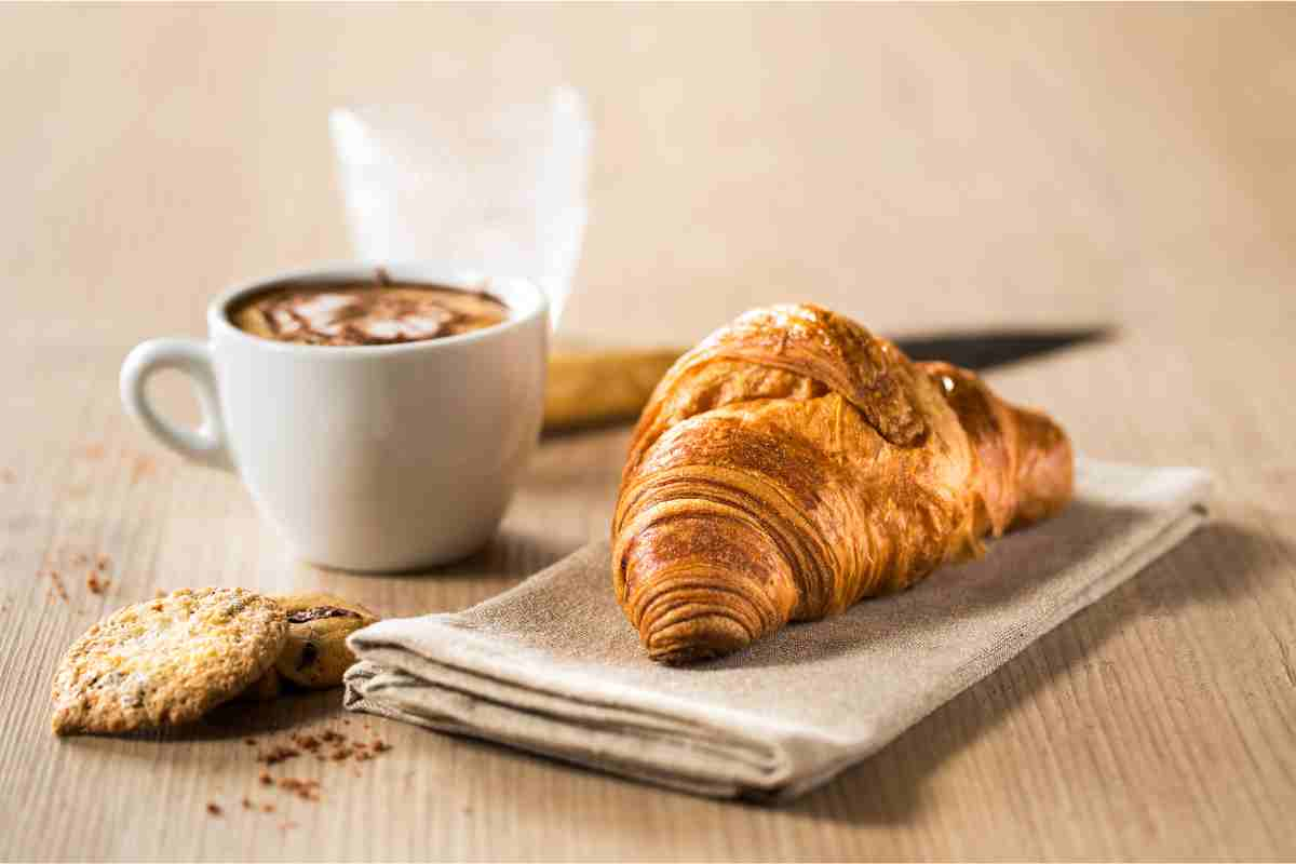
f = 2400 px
- Tell me the distance between the camera and the beige cloth napkin near (780, 680).
a: 102.3 cm
b: 190.2 cm
c: 55.0 cm
d: 353.9 cm
- c: 55.0 cm
- From this vantage point, how far off is the white ceramic cup?
a: 62.2 cm
b: 88.6 cm
- a: 62.2 cm
- how far away is the croissant near (814, 480) from the cookie near (166, 661)
a: 9.3 cm
b: 16.1 cm
- b: 16.1 cm
- If I drew a straight line from the point at (1254, 594) to the white ceramic cup near (365, 423), how long would it be?
a: 112.8 cm
b: 23.7 cm
c: 245.9 cm
d: 51.7 cm
- b: 23.7 cm
- Are the camera and the croissant near (814, 480) less than 90 cm apart?
a: No
b: Yes
- b: Yes
- please estimate depth for the point at (1254, 594)
a: 31.0 cm
b: 129.1 cm
c: 63.3 cm
- c: 63.3 cm
- How far does the point at (626, 656) lie from the point of view of this shot?
a: 228.6 cm
b: 56.5 cm
c: 90.0 cm
d: 143.4 cm
- b: 56.5 cm
